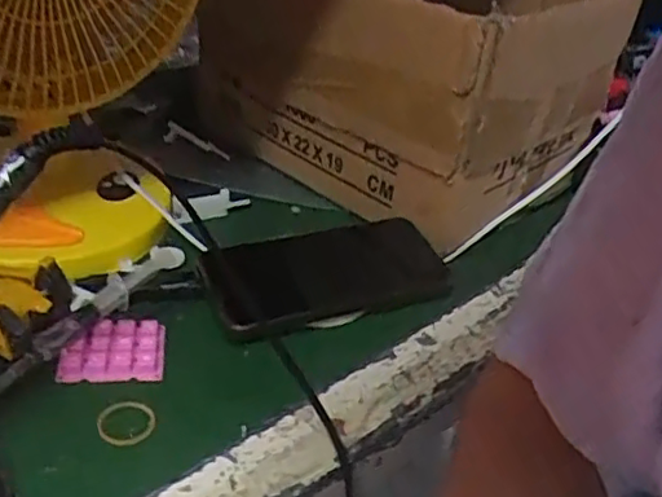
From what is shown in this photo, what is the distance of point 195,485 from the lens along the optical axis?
1.203 ft

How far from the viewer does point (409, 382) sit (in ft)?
1.457

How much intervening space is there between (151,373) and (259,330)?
0.235 feet

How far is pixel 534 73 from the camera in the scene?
0.539m

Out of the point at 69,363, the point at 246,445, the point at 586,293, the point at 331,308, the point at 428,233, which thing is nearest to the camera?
the point at 586,293

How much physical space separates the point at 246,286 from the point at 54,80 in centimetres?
17.9

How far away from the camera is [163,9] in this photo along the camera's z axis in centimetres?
48.8

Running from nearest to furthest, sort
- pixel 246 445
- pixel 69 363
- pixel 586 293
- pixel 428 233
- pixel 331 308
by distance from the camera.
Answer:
pixel 586 293
pixel 246 445
pixel 69 363
pixel 331 308
pixel 428 233

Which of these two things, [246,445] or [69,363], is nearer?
[246,445]

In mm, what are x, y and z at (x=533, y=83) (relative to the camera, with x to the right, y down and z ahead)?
(145, -119, 544)

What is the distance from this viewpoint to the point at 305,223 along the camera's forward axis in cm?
63.8

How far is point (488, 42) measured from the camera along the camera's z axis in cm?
48.0

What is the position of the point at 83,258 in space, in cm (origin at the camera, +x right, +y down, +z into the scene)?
(-16.5, 0.6, 50.3)

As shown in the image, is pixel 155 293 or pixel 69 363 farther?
pixel 155 293

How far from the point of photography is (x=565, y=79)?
583mm

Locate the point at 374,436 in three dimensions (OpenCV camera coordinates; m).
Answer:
(0.023, 0.102, 0.409)

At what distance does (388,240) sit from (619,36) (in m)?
0.271

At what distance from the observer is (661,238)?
0.865 ft

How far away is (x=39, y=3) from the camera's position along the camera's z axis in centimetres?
39.7

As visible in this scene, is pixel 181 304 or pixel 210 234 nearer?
pixel 181 304

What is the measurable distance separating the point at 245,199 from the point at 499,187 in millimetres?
203

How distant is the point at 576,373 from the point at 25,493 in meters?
0.286

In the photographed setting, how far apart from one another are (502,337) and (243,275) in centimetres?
19.0
